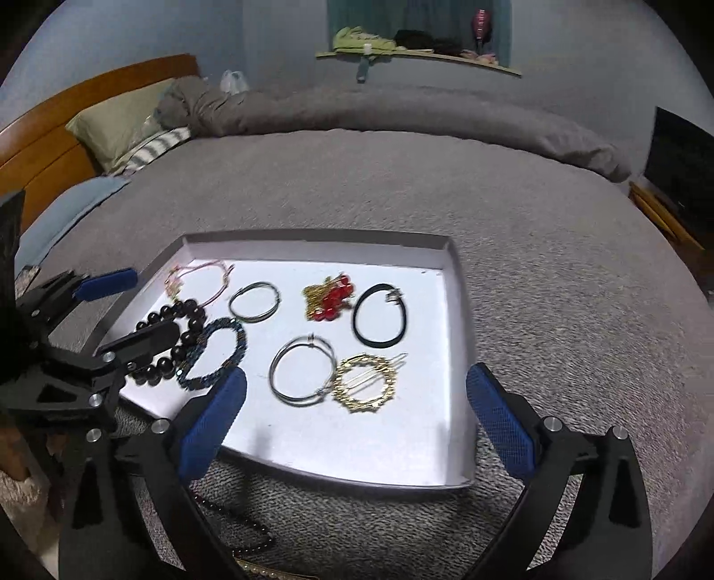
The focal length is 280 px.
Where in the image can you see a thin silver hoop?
[304,376]

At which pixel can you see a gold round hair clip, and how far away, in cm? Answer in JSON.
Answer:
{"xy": [366, 383], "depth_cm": 16.5}

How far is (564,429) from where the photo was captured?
0.057 m

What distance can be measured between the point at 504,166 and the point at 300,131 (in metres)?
0.571

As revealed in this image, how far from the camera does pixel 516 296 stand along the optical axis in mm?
211

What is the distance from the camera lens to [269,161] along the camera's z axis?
1.718 feet

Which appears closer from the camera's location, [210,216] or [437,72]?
[210,216]

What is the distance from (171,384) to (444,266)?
0.800ft

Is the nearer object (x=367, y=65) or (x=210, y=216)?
(x=210, y=216)

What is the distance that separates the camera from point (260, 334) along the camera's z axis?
0.200m

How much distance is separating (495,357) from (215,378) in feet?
0.643

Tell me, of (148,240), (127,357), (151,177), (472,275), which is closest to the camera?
(127,357)

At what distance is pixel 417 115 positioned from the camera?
616 mm

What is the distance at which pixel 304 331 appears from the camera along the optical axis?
7.91 inches

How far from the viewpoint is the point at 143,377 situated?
0.525 ft

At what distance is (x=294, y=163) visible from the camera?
499 millimetres

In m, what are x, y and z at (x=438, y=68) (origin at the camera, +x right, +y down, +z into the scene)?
(0.641, -1.682, 1.477)

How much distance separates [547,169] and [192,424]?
0.727 meters

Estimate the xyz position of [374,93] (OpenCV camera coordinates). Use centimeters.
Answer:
(6.2, -58.5, 65.1)
